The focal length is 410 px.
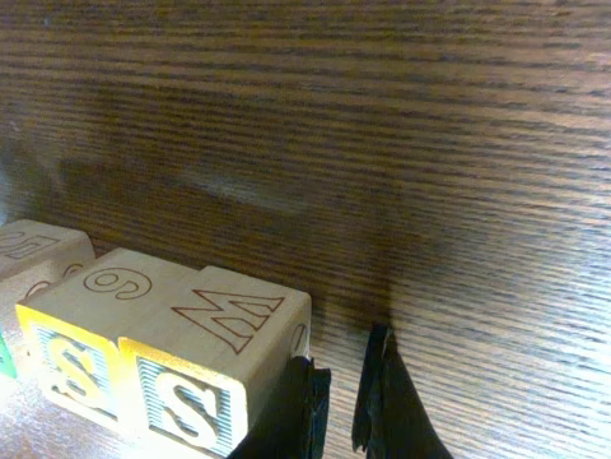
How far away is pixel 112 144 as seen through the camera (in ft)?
0.346

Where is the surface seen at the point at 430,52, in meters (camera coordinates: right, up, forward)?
(0.021, 0.030, 0.068)

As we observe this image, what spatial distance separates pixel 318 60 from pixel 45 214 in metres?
0.100

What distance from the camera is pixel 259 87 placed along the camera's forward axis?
83mm

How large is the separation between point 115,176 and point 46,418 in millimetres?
142

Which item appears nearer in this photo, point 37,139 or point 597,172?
point 597,172

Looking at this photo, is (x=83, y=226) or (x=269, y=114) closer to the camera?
(x=269, y=114)

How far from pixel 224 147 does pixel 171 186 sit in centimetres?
2.0

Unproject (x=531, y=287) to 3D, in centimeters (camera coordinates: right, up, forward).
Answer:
(4.3, -1.1, 7.7)

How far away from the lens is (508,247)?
76mm

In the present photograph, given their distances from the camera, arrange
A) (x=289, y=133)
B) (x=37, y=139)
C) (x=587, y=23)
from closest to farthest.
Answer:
(x=587, y=23), (x=289, y=133), (x=37, y=139)

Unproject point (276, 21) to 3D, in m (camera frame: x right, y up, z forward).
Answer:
(-0.005, 0.039, 0.077)

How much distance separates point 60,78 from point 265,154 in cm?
5.9

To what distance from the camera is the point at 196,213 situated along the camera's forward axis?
0.103 metres

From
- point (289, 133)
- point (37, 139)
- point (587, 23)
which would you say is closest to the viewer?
point (587, 23)

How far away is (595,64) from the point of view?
0.060 metres

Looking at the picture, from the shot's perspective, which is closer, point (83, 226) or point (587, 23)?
point (587, 23)

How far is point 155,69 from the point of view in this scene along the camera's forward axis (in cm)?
9.2

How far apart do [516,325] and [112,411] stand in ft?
0.305

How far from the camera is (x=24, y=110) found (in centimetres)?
11.4

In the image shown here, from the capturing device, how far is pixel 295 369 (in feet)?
0.265

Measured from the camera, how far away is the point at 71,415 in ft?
0.575
